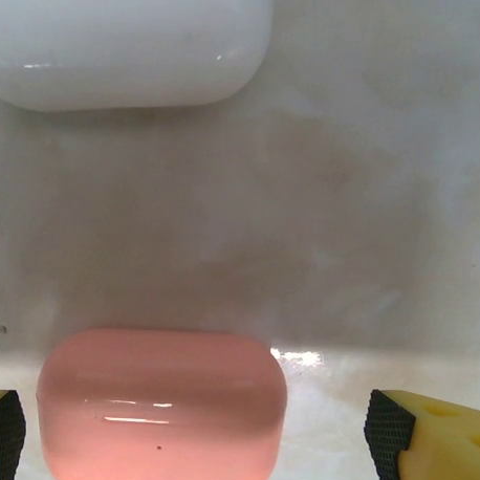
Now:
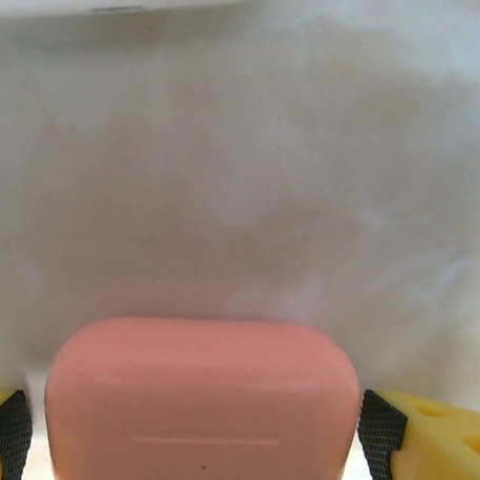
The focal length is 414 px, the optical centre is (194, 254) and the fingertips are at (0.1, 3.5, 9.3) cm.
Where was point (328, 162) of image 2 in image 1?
[284, 214]
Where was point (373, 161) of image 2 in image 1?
[319, 214]
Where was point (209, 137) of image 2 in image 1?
[190, 194]
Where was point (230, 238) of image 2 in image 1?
[205, 269]
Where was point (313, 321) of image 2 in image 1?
[273, 336]
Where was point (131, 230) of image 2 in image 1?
[128, 262]
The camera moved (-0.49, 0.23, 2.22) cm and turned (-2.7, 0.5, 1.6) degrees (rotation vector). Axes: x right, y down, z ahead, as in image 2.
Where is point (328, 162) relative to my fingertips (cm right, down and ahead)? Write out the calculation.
Match in image 1: (284, 214)
Lens distortion: small
Corrected for the turn = (284, 214) rotated by (2.7, -0.5, -1.6) degrees = (279, 192)
Shift in x = 279 - 328 = -49 px
Pixels from centre = 279 - 194 = 85 px
Depth = (focal length * move right - pixels from centre * move ahead) / shift = (414 * (-0.49) - 85 * 2.22) / (-49) = (-202.86 - 188.7) / (-49) = -391.56 / (-49) = 8.0 cm
Right of the camera = (x - centre x) * depth / focal length = (328 - 194) * 8.0 / 414 = 2.6 cm
Down from the camera = (y - centre y) * depth / focal length = (162 - 254) * 8.0 / 414 = -1.8 cm
Offset = (right, down, depth) - fingertips = (2.6, -1.8, 8.0) - (0.1, 3.5, 9.3) = (2.5, -5.3, -1.3) cm
Between the fingers? no
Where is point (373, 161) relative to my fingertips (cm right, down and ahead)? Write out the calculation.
Match in image 1: (319, 214)
Lens distortion: small
Corrected for the turn = (319, 214) rotated by (2.7, -0.5, -1.6) degrees = (314, 191)
Shift in x = 314 - 373 = -59 px
Pixels from centre = 314 - 194 = 120 px
Depth = (focal length * move right - pixels from centre * move ahead) / shift = (414 * (-0.49) - 120 * 2.22) / (-59) = (-202.86 - 266.4) / (-59) = -469.26 / (-59) = 8.0 cm
Right of the camera = (x - centre x) * depth / focal length = (373 - 194) * 8.0 / 414 = 3.5 cm
Down from the camera = (y - centre y) * depth / focal length = (161 - 254) * 8.0 / 414 = -1.8 cm
Offset = (right, down, depth) - fingertips = (3.5, -1.8, 8.0) - (0.1, 3.5, 9.3) = (3.4, -5.3, -1.3) cm
Between the fingers? no
